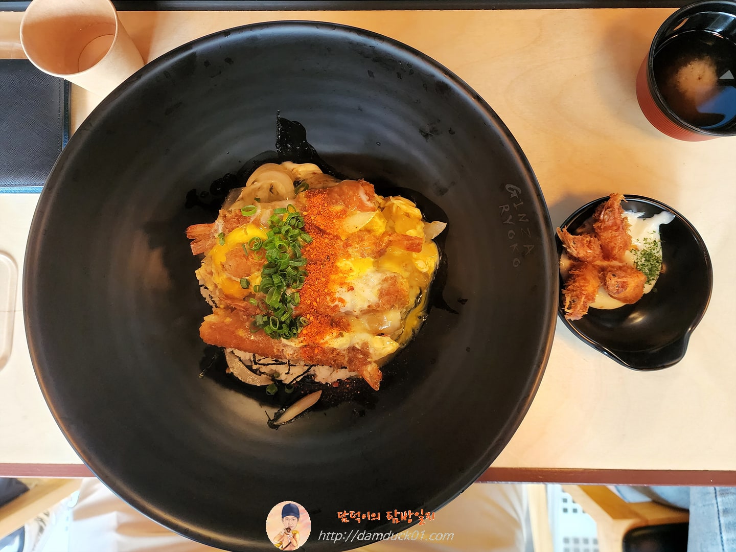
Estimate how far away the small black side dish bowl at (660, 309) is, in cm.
39.2
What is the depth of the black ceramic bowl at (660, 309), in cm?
39.2
